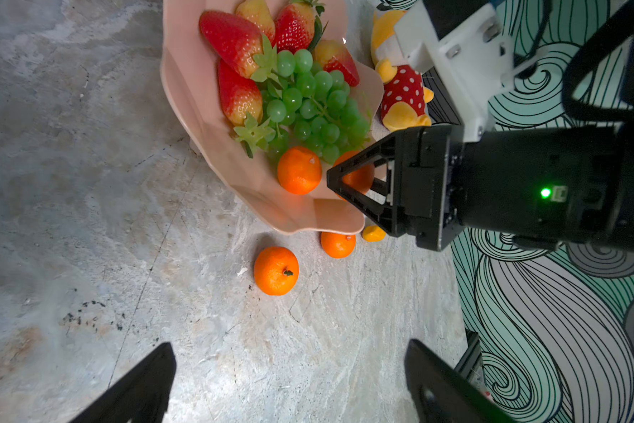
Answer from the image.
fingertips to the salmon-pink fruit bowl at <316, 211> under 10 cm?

No.

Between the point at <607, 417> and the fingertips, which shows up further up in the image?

The fingertips.

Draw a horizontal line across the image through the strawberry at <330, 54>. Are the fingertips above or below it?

Below.

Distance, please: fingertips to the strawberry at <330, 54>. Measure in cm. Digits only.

25.8

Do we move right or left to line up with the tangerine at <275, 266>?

left

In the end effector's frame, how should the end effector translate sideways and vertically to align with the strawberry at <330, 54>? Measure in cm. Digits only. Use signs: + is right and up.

[4.4, 11.3]

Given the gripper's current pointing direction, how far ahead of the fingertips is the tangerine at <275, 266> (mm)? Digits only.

109

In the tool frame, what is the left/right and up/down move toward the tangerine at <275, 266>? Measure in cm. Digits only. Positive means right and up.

[-1.1, -4.6]

